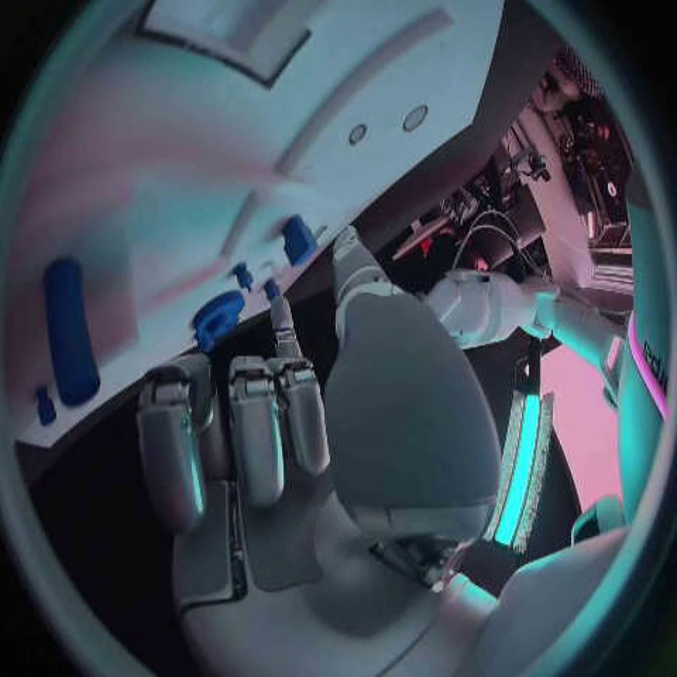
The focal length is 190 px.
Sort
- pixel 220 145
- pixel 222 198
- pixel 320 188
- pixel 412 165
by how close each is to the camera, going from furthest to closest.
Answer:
pixel 412 165, pixel 320 188, pixel 222 198, pixel 220 145

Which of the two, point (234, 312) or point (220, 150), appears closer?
point (220, 150)

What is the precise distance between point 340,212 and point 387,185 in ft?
0.215

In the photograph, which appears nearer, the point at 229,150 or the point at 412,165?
the point at 229,150

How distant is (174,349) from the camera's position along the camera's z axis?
0.583 feet

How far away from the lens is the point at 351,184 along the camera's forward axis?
0.141 m

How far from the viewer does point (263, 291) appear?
0.250 m

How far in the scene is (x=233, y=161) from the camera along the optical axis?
64 millimetres

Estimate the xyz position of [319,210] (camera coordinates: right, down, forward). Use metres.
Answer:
(-0.012, -0.089, 0.151)

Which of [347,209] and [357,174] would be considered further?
[347,209]

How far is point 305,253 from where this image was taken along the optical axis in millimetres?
129

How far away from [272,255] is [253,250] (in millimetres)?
37

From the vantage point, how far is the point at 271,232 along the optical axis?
0.134 m

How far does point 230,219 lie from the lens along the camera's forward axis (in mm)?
97

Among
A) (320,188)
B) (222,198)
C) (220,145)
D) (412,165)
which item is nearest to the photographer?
(220,145)

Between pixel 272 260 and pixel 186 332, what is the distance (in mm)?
116

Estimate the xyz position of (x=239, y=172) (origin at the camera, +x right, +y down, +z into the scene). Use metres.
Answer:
(-0.046, -0.065, 0.073)

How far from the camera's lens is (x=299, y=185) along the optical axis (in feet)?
0.353

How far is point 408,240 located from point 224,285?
1.531 metres

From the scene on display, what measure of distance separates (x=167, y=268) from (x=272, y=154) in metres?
0.080

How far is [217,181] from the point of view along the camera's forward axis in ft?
0.224

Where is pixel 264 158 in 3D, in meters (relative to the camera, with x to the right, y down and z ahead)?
(-0.035, -0.072, 0.076)
